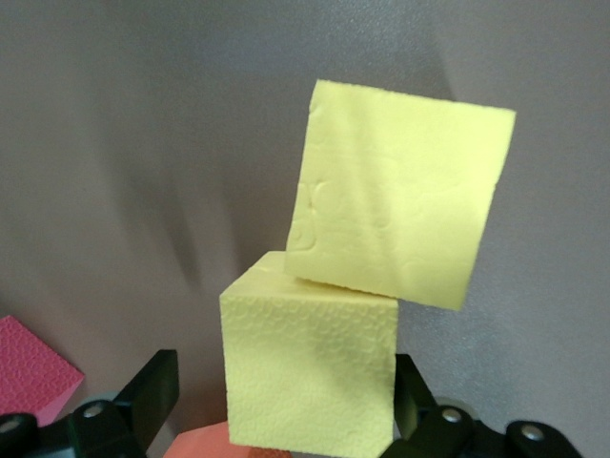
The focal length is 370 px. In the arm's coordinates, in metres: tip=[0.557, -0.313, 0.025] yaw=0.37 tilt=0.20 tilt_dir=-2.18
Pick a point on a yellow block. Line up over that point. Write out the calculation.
Yellow block: at (310, 371)
Where the gripper would land: (284, 372)
Error right in the image: about 0.017 m
Error up in the image: about 0.021 m
Image right, in the arm's axes = (cos(yaw), sin(yaw)) = (cos(0.37), sin(0.37)) = (0.932, 0.362)
Image up, in the arm's axes = (-sin(yaw), cos(yaw)) = (-0.362, 0.932)
Move = error right * image right + error up * image up = 0.017 * (0.932, 0.362) + 0.021 * (-0.362, 0.932) = (0.008, 0.026) m
Target = tip + move = (0.557, -0.313) + (0.008, 0.026) = (0.565, -0.287) m
Length of the move = sqrt(0.008^2 + 0.026^2) = 0.027 m
Lined up already (within 0.02 m)? 0.027 >= 0.02, so no
